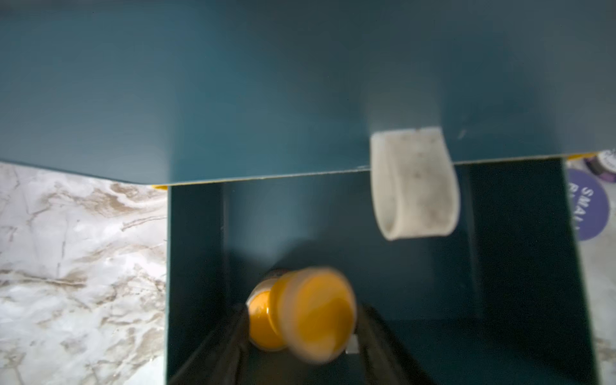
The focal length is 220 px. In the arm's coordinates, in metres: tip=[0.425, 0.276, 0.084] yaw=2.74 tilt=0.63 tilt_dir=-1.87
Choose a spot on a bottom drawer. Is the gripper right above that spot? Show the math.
Bottom drawer: at (478, 294)
Where the gripper would land: (310, 280)
Offset right in the image ≈ 0.117 m
Offset up in the image ≈ -0.006 m
Image right, in the arm's axes = (cos(yaw), sin(yaw)) = (cos(2.74), sin(2.74)) = (-0.920, 0.391)
Image up, in the arm's axes = (-sin(yaw), cos(yaw)) = (-0.391, -0.920)
Move = offset right × image right + offset up × image up = 0.117 × (-0.920, 0.391) + (-0.006) × (-0.391, -0.920) = (-0.105, 0.051) m
New position = tip + move = (0.425, 0.276) + (-0.105, 0.051) = (0.320, 0.327) m
Length of the move = √((-0.105)² + 0.051²) = 0.117 m
Lined up (within 0.02 m)? 0.117 ≥ 0.02, so no
